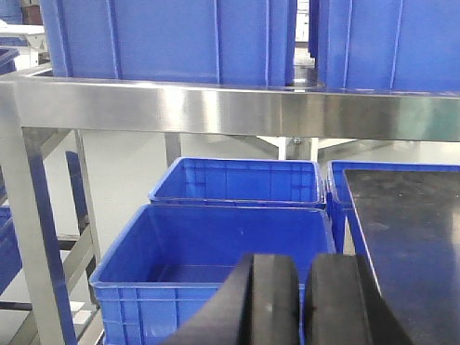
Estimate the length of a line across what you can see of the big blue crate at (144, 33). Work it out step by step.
Actual size ≈ 32.6 cm
Endpoints: (46, 33), (294, 33)
Size in pixels = 294 − 46 = 248 px
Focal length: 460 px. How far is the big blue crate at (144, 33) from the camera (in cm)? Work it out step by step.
Depth = focal length × actual size / size in pixels = 460 × 32.6 / 248 = 60.5 cm
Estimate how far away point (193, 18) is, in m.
0.599
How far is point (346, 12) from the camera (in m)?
0.611
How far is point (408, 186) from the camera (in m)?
0.587
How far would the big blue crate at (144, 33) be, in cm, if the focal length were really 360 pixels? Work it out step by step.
Depth = focal length × actual size / size in pixels = 360 × 32.6 / 248 = 47.3 cm
